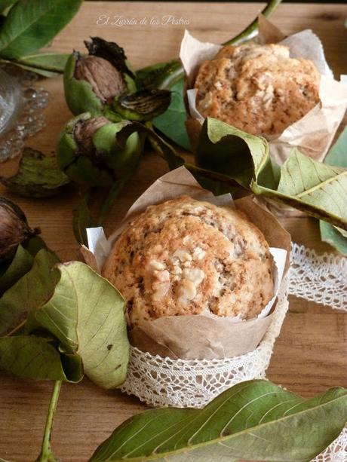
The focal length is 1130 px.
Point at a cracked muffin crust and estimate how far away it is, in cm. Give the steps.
Location: (191, 262)
Edge pixels: (107, 261), (271, 265)
Span in the image = sqrt((271 - 107)**2 + (265 - 261)**2) = 164 px
Real span ~ 7.5 cm
Depth = focal length * real span / span in the image = 1130 * 7.5 / 164 = 51.7 cm
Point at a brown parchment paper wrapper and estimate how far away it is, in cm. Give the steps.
Location: (194, 326)
Edge pixels: (176, 169), (209, 358)
Span in the image = sqrt((209 - 176)**2 + (358 - 169)**2) = 192 px
Real span ~ 8.6 cm
Depth = focal length * real span / span in the image = 1130 * 8.6 / 192 = 50.6 cm
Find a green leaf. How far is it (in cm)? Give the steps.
Location: (88, 322)
Edge pixels: (62, 264), (117, 385)
Span in the image = sqrt((117 - 62)**2 + (385 - 264)**2) = 133 px
Real span ~ 5.7 cm
Depth = focal length * real span / span in the image = 1130 * 5.7 / 133 = 48.4 cm
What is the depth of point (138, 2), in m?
0.756
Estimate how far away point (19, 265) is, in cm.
54.2
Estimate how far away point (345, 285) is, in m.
0.581
